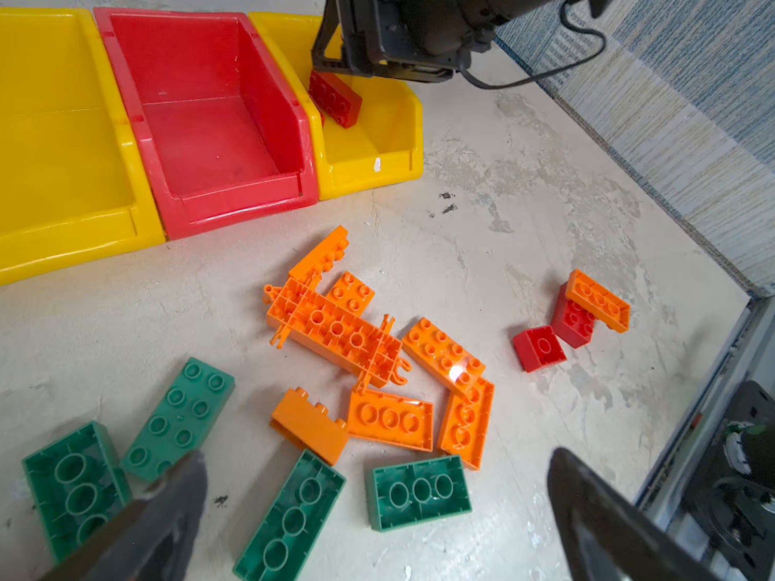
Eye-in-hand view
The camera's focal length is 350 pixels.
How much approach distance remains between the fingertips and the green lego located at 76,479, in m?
0.054
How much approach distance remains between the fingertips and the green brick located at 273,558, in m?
0.041
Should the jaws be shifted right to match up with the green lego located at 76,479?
Nope
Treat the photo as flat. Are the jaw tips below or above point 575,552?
Above
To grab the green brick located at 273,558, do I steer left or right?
left
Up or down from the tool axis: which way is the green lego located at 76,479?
down
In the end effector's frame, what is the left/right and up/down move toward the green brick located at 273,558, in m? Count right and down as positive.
-0.055, 0.131
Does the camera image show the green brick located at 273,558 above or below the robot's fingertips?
Below
